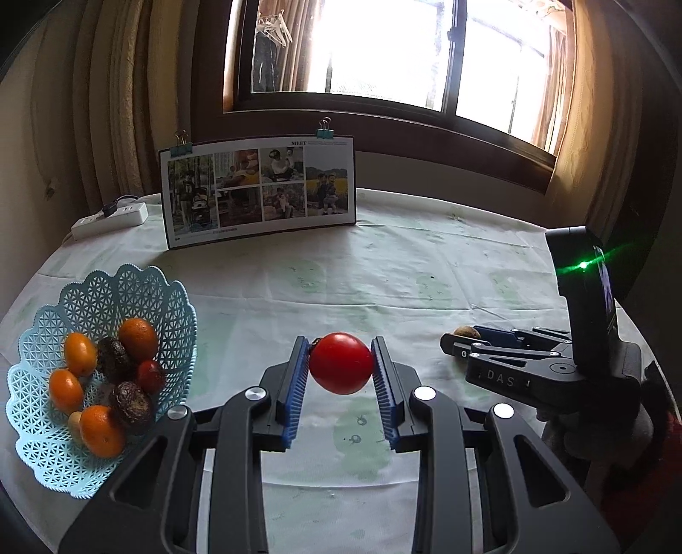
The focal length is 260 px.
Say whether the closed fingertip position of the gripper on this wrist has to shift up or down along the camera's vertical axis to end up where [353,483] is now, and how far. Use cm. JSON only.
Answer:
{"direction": "down", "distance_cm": 9.9}

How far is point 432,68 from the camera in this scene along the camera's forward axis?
2.204 ft

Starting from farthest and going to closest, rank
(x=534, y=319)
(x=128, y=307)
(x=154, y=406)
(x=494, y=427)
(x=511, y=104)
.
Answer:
(x=511, y=104) > (x=534, y=319) > (x=128, y=307) > (x=154, y=406) > (x=494, y=427)

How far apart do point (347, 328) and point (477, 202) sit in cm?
77.6

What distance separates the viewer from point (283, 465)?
13.9 cm

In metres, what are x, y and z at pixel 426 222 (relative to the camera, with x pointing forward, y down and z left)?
(0.452, -0.104, -0.161)

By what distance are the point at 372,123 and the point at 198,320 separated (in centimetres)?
69.4

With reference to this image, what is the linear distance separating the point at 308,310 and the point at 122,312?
0.195m

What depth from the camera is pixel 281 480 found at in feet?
0.425

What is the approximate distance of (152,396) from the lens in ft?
0.492

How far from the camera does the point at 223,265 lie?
0.303 meters

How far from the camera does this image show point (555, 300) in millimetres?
309

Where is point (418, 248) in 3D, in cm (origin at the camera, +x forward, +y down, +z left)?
(37.6, -4.5, -12.0)

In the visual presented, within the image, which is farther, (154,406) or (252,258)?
(252,258)

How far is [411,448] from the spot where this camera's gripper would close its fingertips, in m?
0.071

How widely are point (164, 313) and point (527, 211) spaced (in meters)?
1.102

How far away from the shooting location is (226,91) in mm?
591

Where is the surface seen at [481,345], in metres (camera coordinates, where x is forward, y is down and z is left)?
(0.171, 0.050, -0.107)

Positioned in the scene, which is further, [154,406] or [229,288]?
[229,288]

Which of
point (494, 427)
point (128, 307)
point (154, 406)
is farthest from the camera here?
point (128, 307)

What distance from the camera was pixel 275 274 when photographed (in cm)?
29.7

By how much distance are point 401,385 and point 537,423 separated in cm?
20.0

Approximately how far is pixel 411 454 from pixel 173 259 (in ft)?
1.141

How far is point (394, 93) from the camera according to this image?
0.746 metres

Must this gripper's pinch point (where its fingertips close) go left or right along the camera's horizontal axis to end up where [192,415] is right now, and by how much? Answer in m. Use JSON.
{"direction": "left", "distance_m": 0.046}

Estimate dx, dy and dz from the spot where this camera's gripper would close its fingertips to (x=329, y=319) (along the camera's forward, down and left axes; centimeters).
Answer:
(12.0, 0.4, 0.9)

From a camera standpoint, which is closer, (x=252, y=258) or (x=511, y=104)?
(x=252, y=258)
